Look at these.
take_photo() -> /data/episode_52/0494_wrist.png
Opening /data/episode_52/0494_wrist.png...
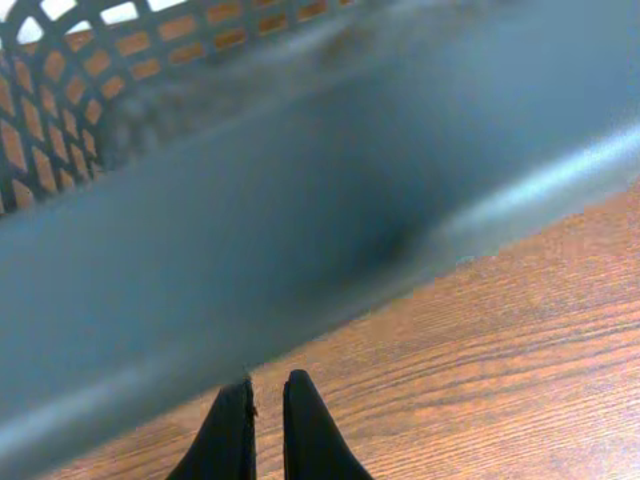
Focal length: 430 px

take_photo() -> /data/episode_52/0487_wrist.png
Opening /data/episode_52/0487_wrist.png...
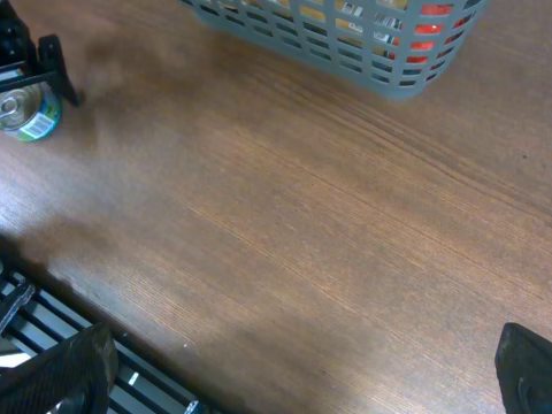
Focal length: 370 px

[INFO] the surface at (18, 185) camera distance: 48 centimeters
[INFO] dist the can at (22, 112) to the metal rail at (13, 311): 23 centimeters
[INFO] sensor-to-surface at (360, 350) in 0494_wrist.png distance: 30 centimeters
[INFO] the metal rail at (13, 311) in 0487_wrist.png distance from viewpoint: 41 centimeters
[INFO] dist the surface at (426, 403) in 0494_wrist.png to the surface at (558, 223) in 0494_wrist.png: 17 centimeters
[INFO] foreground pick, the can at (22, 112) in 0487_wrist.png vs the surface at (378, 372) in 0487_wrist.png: the surface at (378, 372) in 0487_wrist.png
